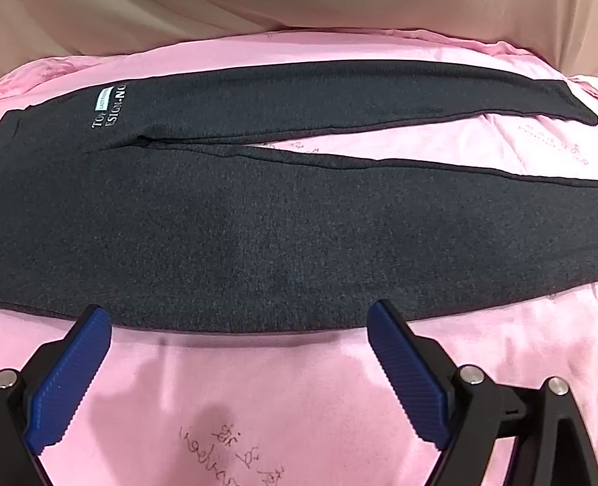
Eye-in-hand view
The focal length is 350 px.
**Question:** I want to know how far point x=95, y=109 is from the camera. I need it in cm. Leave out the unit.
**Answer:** 33.1

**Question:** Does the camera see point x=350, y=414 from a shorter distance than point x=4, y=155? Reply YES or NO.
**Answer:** YES

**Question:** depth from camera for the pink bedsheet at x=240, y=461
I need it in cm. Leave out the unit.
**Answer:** 14.9

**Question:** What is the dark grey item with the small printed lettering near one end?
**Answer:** It is a pair of dark grey pants.

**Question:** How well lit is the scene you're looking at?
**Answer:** Brightly and fairly evenly lit

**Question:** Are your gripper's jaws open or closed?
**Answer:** Open

